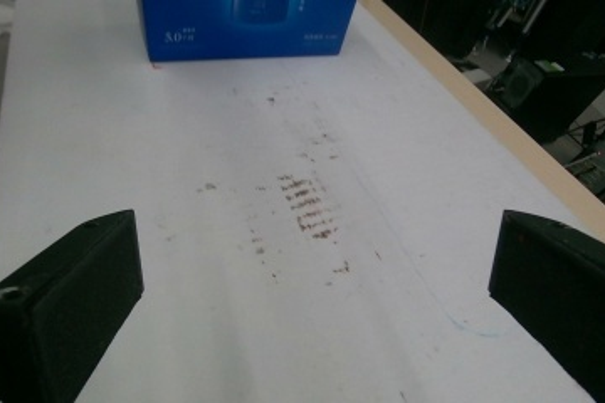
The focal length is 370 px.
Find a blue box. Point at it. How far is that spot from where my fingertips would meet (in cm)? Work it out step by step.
Where the fingertips would meet: pixel (310, 222), depth ~ 11.2 cm
Blue box: pixel (197, 29), depth ~ 40.1 cm
Ahead = object depth - fingertip depth = 40.1 - 11.2 = 28.9 cm
Right of the fingertips ~ -10.2 cm
Down from the fingertips ~ -19.6 cm
Distance = sqrt(ahead**2 + right**2 + down**2) = sqrt(28.9**2 + (-10.2)**2 + (-19.6)**2) = 36.4 cm
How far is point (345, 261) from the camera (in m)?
0.288
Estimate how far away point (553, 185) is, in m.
0.391
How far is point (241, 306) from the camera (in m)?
0.251
